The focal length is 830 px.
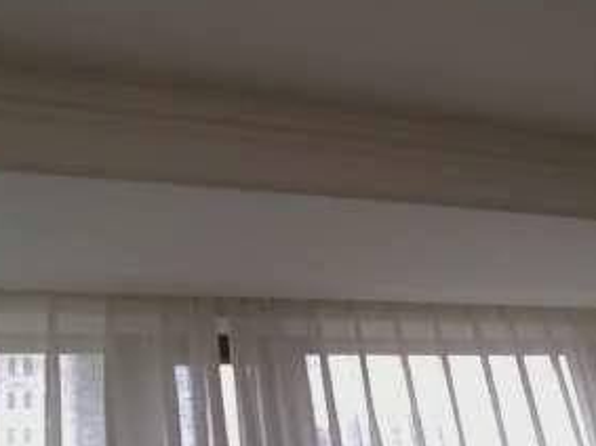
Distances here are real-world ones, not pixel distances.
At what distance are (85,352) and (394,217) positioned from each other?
108.3 cm

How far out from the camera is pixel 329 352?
2962mm

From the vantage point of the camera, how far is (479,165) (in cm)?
237.6

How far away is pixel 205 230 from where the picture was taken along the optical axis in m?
2.274

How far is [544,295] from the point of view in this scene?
3.018 meters

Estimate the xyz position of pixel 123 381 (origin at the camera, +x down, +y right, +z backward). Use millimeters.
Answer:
(504, -550, -2628)

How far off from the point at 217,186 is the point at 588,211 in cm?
113.2

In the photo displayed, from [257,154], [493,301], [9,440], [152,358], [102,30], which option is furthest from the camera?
[493,301]

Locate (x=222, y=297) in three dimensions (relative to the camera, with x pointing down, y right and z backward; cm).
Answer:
(26.3, -26.2, -291.6)

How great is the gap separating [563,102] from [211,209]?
103.3 cm

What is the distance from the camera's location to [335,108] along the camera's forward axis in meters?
2.251

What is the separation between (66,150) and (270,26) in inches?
21.66

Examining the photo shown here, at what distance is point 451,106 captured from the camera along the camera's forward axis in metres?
2.305

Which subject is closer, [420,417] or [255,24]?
[255,24]

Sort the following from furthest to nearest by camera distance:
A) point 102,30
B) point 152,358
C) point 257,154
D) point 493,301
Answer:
point 493,301
point 152,358
point 257,154
point 102,30

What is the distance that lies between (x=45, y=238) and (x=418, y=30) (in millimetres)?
1098

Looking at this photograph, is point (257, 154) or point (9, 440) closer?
point (257, 154)

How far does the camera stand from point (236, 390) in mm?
2774

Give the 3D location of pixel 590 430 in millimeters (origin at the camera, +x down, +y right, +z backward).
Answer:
(816, 1155, -3160)

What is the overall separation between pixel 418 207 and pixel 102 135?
83.9 cm

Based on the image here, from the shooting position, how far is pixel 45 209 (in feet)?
6.830

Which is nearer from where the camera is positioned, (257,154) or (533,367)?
(257,154)

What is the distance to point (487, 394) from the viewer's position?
3.077 meters
